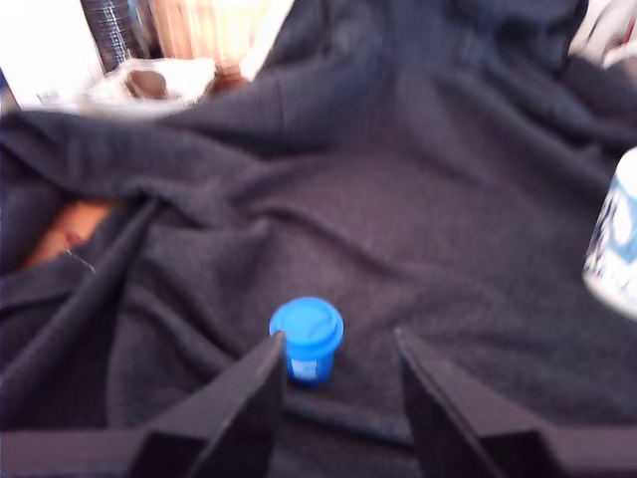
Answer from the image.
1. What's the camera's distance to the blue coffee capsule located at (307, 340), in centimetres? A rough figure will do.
Roughly 20 centimetres
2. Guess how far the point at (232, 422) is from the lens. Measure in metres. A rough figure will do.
Roughly 0.09 metres
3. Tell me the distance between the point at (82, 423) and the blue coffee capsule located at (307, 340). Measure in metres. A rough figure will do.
Roughly 0.11 metres
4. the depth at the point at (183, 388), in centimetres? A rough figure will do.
Roughly 23 centimetres
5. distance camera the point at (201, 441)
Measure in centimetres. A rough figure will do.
Roughly 7 centimetres
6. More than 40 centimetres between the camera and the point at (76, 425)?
No
